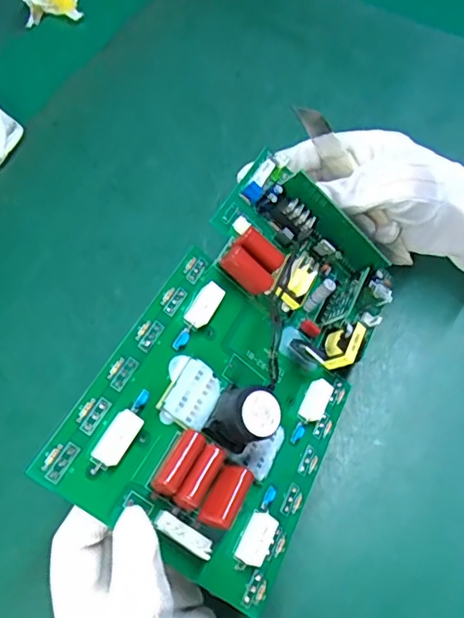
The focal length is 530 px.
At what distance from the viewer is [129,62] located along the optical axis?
492mm

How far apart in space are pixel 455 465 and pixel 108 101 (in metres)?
0.40

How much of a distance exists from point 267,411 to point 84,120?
1.087 ft

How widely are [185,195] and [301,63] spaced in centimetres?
17.2

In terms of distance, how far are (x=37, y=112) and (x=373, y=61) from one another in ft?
1.00

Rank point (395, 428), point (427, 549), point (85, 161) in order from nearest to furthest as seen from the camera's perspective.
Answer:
point (427, 549)
point (395, 428)
point (85, 161)

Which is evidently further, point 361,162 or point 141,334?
point 361,162

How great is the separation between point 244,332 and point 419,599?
0.18m

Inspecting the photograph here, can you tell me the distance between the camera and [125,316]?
38.6 cm

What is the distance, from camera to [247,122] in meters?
0.45

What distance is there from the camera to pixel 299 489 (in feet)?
0.90

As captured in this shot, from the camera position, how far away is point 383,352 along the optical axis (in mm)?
362

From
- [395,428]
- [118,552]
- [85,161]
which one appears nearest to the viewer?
[118,552]

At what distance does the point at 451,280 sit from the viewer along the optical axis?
374 mm

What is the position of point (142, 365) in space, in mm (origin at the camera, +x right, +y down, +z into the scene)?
(-41, 26, 248)

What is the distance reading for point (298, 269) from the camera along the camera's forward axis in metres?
0.29

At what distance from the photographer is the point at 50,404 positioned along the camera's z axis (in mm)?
360

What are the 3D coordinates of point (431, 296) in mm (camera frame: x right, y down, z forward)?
(143, -9, 374)

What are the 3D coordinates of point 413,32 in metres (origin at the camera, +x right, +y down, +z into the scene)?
(0.166, -0.253, 0.483)

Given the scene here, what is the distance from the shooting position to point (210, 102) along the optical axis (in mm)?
461

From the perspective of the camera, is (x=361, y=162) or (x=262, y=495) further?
(x=361, y=162)

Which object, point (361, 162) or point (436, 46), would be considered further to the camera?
point (436, 46)

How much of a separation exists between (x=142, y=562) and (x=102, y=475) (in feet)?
0.13
